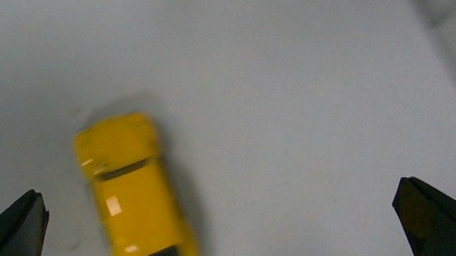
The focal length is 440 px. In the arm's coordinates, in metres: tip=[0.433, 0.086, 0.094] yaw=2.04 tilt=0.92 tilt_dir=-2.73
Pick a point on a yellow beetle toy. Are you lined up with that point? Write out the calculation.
Yellow beetle toy: at (136, 206)
Going straight down, the gripper lands at: (157, 242)
Offset right in the image ≈ -0.012 m
Offset up in the image ≈ 0.020 m
Image right, in the arm's axes = (cos(yaw), sin(yaw)) = (cos(2.04), sin(2.04)) = (-0.452, 0.892)
Image up, in the arm's axes = (-sin(yaw), cos(yaw)) = (-0.892, -0.452)
Move = offset right × image right + offset up × image up = -0.012 × (-0.452, 0.892) + 0.020 × (-0.892, -0.452) = (-0.012, -0.020) m
Target = tip + move = (0.433, 0.086) + (-0.012, -0.020) = (0.421, 0.066) m
Distance to move = √((-0.012)² + (-0.020)²) = 0.023 m
Lined up (within 0.02 m)? 0.023 ≥ 0.02, so no
